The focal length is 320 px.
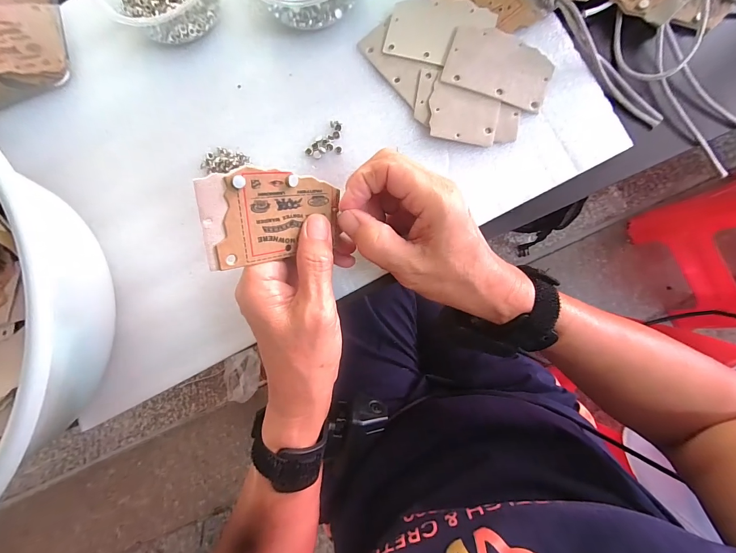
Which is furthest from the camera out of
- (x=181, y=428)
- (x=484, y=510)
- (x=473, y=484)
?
(x=181, y=428)

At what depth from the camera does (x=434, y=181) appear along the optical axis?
193 mm

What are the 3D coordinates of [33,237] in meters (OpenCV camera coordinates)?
(-0.194, -0.022, 0.186)

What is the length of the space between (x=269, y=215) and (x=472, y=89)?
195 millimetres

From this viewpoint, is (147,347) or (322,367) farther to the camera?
(147,347)

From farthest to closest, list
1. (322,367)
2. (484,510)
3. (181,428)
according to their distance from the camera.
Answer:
(181,428) > (484,510) > (322,367)

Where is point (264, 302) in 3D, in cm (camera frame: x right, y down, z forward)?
(-6.2, 1.5, 19.1)

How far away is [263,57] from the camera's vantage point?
28.7cm

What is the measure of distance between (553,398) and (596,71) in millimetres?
346

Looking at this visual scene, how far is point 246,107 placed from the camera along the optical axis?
0.29m

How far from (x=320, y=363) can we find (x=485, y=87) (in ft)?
0.82

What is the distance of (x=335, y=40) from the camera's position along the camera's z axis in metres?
0.28

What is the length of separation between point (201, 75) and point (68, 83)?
0.13 meters

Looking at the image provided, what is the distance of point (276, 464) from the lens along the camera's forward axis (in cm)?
20.8

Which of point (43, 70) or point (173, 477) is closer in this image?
point (43, 70)

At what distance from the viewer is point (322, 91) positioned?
28.0 cm

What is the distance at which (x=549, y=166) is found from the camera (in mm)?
259

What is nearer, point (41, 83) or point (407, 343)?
point (41, 83)

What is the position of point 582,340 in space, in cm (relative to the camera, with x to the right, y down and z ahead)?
(15.2, 4.5, 22.8)

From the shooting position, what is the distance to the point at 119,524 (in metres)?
1.09

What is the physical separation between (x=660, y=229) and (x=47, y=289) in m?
1.18

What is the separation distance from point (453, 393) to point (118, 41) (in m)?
0.52

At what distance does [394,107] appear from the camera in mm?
271
